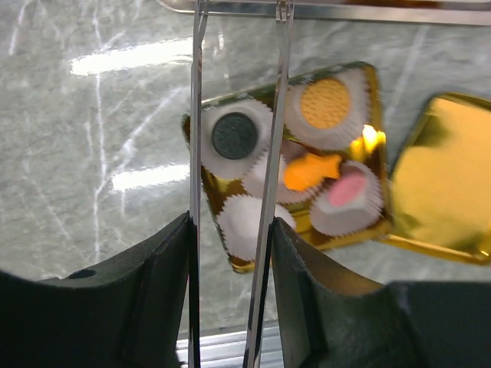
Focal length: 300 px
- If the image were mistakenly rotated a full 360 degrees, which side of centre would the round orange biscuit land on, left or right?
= right
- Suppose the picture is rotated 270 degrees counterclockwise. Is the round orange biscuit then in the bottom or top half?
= bottom
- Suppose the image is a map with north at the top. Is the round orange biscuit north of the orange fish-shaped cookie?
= yes
